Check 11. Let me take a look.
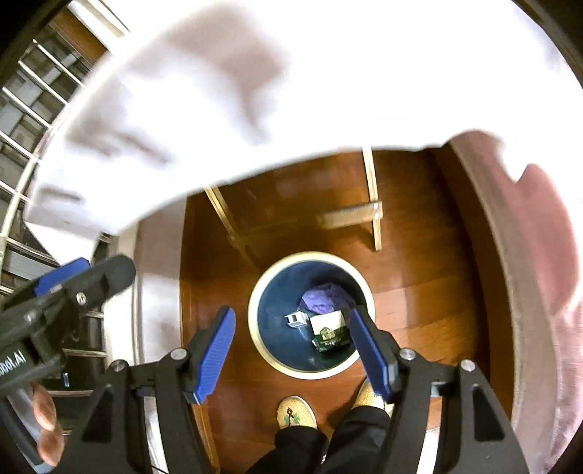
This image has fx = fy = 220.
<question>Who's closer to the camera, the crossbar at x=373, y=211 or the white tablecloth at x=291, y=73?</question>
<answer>white tablecloth</answer>
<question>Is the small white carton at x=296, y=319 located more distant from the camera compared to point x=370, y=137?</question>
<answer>yes</answer>
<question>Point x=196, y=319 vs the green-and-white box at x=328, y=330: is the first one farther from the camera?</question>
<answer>yes</answer>
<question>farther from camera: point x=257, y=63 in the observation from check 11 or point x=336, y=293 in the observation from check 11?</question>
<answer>point x=336, y=293 in the observation from check 11</answer>
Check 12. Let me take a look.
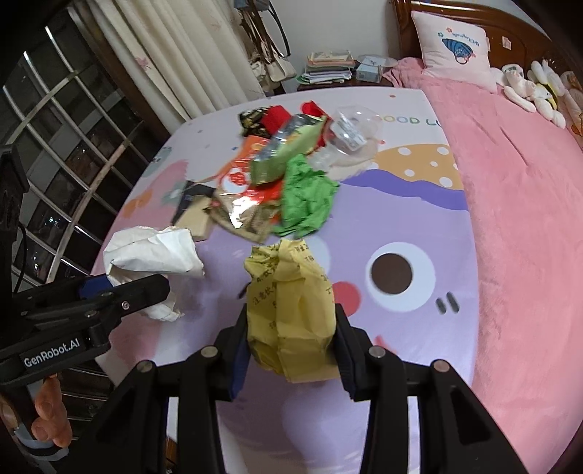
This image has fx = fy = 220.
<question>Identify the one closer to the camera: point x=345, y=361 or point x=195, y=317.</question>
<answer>point x=345, y=361</answer>
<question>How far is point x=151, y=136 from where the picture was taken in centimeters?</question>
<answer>67</answer>
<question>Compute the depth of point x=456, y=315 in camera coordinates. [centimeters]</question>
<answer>15</answer>
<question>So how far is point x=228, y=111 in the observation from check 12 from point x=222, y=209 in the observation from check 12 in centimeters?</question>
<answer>39</answer>
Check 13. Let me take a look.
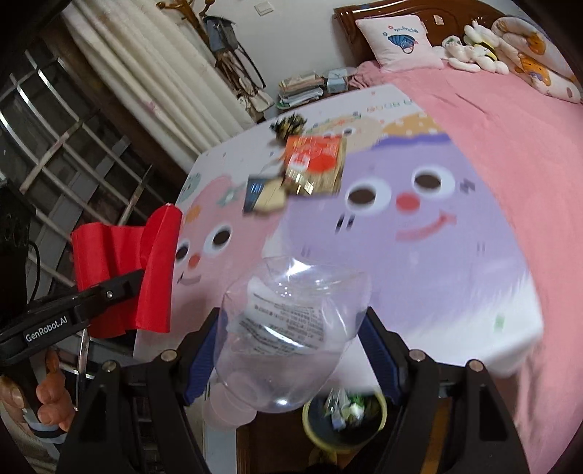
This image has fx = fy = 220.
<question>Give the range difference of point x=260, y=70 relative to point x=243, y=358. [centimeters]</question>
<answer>96</answer>
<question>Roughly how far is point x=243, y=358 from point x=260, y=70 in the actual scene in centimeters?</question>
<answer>152</answer>
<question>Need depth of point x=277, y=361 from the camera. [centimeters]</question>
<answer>8</answer>
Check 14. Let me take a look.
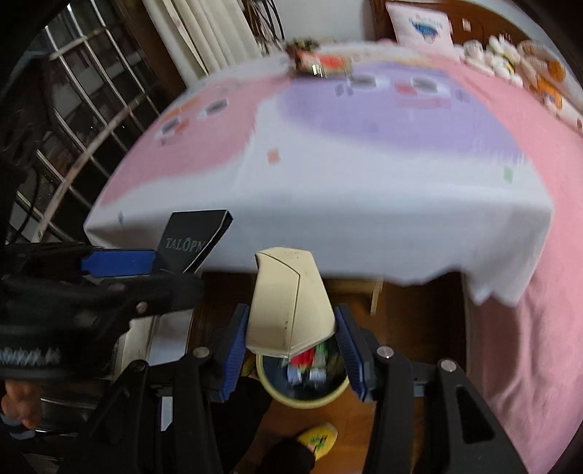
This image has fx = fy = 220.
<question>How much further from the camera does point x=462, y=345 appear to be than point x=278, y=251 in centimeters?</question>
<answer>28</answer>
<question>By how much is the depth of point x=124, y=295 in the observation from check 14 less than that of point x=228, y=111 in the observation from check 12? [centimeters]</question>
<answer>41</answer>
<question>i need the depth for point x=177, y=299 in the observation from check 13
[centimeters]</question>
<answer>36</answer>
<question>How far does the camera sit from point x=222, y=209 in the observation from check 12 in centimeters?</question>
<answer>26</answer>
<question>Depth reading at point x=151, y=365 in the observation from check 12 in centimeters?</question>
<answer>6</answer>
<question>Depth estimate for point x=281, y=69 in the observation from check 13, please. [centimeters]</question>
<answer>105</answer>
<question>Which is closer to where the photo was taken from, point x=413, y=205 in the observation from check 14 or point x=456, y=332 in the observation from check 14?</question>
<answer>point x=413, y=205 in the observation from check 14</answer>
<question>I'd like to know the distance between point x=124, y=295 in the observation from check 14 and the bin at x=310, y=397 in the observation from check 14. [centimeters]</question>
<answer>55</answer>
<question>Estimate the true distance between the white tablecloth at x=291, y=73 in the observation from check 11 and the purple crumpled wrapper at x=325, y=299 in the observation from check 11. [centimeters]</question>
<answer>52</answer>
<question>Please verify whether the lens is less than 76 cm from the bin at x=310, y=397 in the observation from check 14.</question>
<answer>yes</answer>
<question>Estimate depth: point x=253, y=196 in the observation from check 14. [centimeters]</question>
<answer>18</answer>
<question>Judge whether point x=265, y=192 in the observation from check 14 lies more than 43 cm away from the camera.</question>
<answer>no</answer>
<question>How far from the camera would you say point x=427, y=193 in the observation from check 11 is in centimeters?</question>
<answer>62</answer>
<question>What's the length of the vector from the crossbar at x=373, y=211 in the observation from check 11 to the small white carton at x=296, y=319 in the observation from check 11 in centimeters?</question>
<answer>33</answer>
